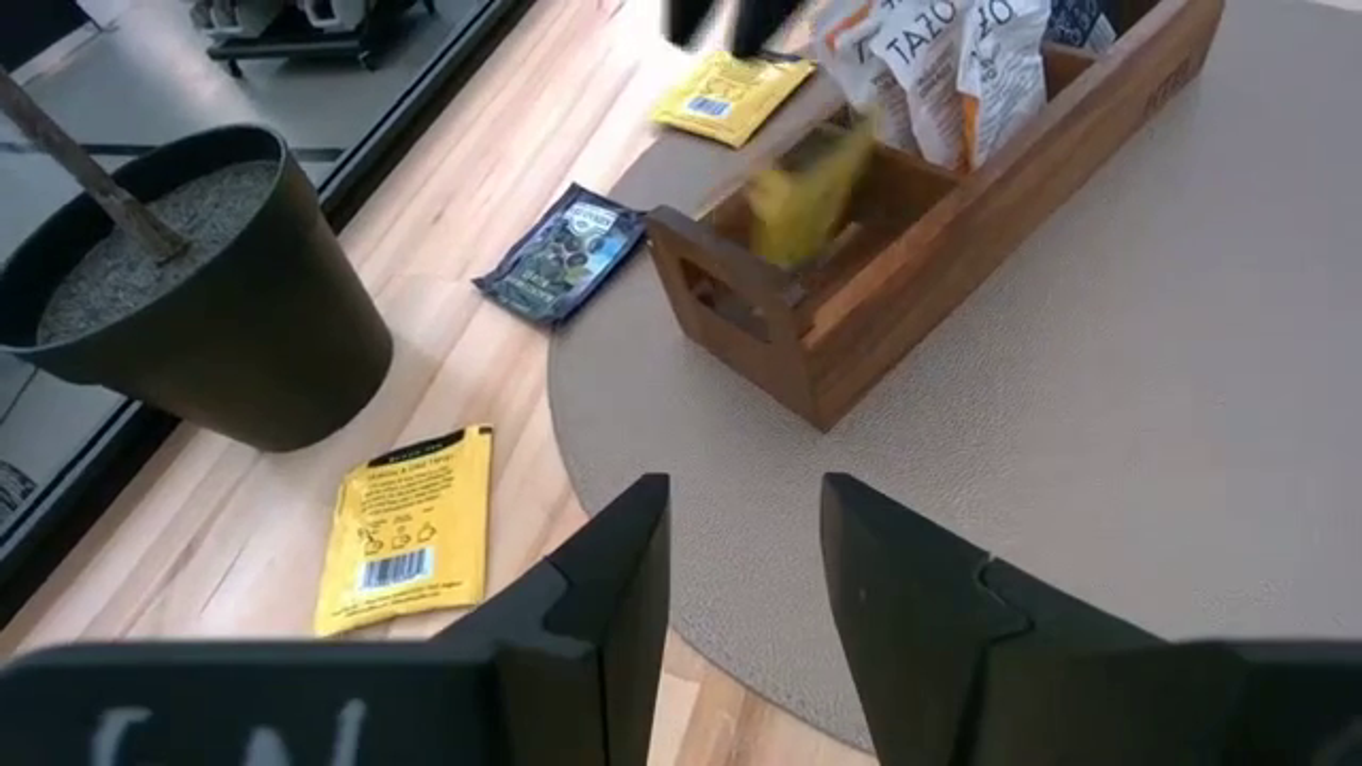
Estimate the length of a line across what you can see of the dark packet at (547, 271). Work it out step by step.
Actual span ≈ 7.3 cm
Edges: (510, 309), (615, 204)
Span in pixels = √((615 − 510)² + (309 − 204)²) = 148 px
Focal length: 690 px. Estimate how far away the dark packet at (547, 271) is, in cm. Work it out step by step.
Depth = focal length × actual span ÷ span in pixels = 690 × 7.3 ÷ 148 = 34.0 cm
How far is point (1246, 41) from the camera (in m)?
0.297
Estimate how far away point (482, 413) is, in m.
0.288
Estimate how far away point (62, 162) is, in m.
0.230
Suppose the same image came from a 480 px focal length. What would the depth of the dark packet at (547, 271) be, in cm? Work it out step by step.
Depth = focal length × actual span ÷ span in pixels = 480 × 7.3 ÷ 148 = 23.7 cm
